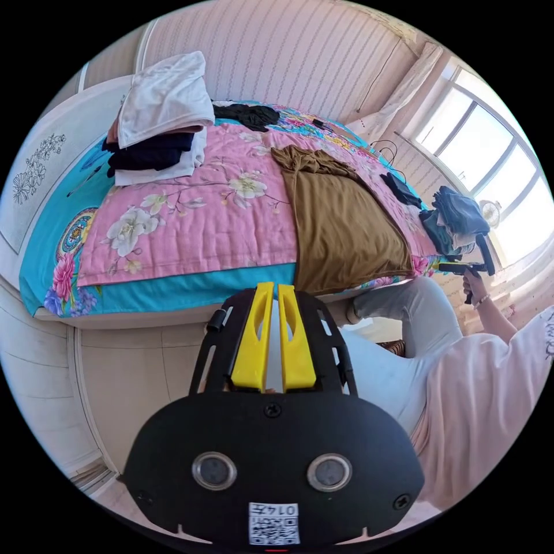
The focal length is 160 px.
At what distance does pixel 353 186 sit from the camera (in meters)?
0.549

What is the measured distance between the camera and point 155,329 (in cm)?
68.0

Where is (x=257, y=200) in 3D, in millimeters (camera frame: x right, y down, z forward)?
(-57, -205, 376)

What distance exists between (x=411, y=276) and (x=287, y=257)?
0.556m

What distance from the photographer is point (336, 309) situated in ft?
3.516

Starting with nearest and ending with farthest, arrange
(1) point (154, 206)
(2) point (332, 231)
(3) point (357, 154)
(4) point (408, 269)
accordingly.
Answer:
(1) point (154, 206), (2) point (332, 231), (4) point (408, 269), (3) point (357, 154)

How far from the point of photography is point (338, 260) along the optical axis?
0.386 metres

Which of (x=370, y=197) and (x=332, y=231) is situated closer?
(x=332, y=231)

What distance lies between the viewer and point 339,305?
3.546ft

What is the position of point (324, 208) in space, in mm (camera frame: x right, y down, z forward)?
(126, -211, 427)

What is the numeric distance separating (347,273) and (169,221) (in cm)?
44.4

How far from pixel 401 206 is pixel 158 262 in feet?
3.402

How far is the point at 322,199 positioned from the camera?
44.2cm

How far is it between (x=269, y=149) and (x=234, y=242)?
20.04 inches

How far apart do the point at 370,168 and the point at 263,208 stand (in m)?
0.894

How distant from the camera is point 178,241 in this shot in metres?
0.284

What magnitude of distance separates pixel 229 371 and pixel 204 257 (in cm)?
28.2

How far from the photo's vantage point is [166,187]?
31.0 centimetres

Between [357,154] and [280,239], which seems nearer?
[280,239]

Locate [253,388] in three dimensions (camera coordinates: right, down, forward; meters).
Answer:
(-0.011, 0.044, 0.059)

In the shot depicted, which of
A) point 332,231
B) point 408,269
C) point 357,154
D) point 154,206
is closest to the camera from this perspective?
point 154,206

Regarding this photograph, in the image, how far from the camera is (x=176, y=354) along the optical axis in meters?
0.675

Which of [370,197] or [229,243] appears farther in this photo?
[370,197]
